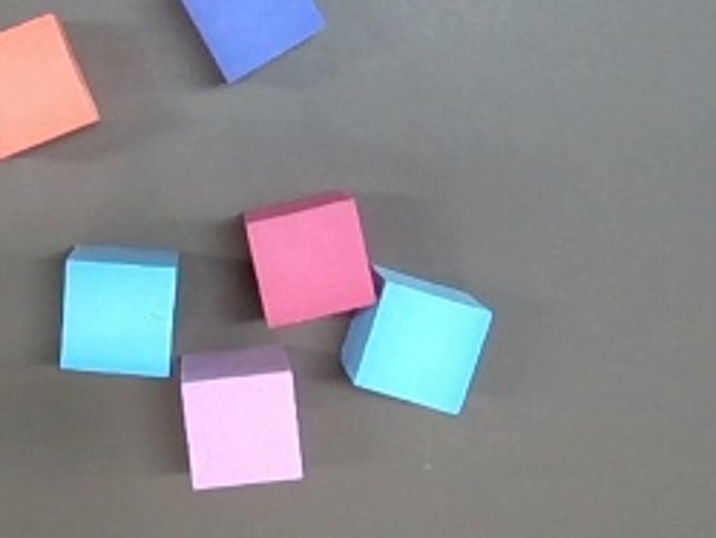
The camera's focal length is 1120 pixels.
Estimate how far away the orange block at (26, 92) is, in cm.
57.9
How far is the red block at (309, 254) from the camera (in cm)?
59.9
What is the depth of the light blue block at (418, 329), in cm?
60.2
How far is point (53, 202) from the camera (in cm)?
65.3
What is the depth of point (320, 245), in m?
0.595
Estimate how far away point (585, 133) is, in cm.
64.3
